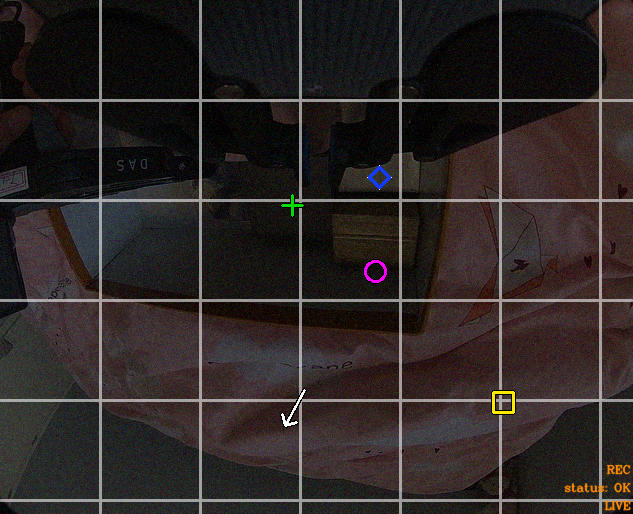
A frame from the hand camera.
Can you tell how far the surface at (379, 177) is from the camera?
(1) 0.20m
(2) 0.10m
1
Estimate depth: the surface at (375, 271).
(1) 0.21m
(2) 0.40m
1
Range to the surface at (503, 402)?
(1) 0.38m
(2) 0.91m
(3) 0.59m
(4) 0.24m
4
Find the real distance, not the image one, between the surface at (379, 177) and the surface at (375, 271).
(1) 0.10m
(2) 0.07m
2
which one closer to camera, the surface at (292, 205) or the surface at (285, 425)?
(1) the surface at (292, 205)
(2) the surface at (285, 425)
1
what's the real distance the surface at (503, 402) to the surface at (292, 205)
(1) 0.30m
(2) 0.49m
1
